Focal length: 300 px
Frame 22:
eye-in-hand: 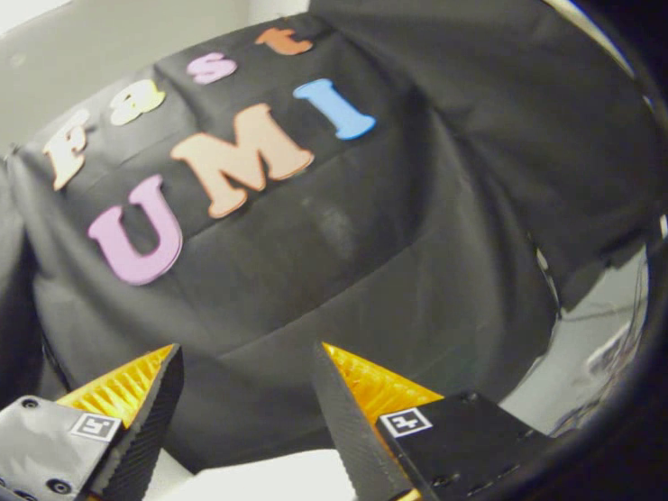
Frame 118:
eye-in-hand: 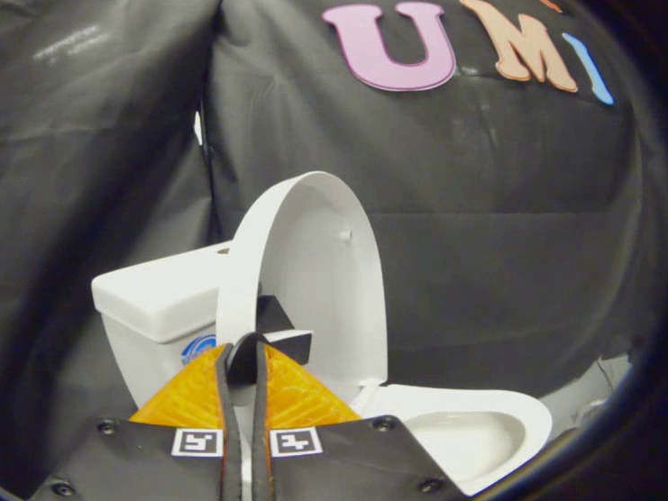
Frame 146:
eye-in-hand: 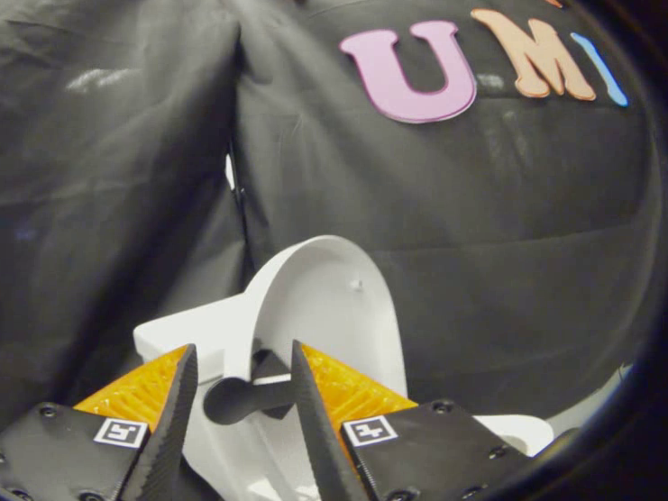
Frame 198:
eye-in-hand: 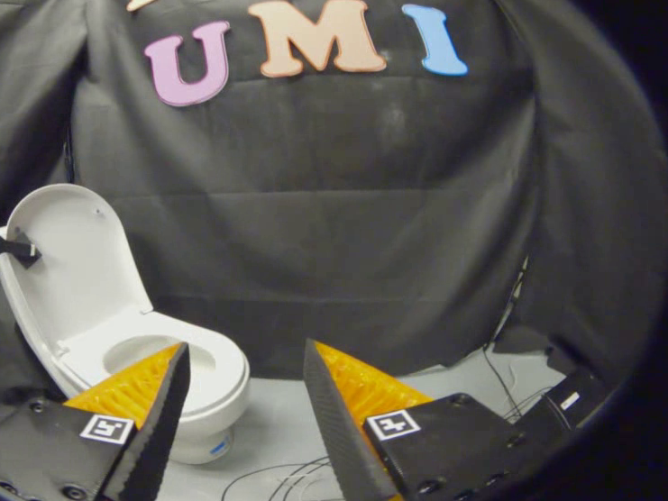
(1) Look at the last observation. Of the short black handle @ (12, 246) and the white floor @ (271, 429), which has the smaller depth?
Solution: The short black handle
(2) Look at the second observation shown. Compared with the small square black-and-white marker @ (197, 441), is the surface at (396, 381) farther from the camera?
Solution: Yes
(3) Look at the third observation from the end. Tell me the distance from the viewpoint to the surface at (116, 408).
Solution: 307 mm
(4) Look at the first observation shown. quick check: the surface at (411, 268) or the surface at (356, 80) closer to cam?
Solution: The surface at (411, 268)
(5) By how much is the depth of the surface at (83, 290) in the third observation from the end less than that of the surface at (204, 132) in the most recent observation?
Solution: 387 mm
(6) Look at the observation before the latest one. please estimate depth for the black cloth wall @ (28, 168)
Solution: 228 mm
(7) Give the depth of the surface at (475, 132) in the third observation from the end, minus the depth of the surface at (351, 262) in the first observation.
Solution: -179 mm
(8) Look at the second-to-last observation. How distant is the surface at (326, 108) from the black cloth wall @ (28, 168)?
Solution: 639 mm
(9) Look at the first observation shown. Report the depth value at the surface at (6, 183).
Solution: 578 mm
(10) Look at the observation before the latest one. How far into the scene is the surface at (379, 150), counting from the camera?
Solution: 629 mm
